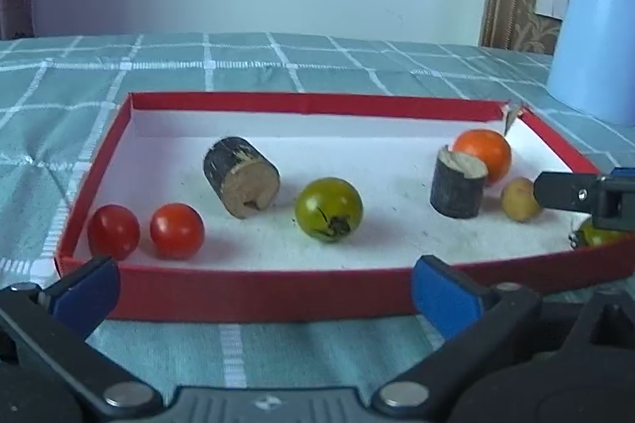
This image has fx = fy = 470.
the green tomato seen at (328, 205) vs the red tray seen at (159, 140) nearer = the green tomato
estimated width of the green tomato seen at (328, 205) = 3 cm
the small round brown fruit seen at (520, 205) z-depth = 26 cm
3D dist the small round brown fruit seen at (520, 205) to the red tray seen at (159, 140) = 25 cm
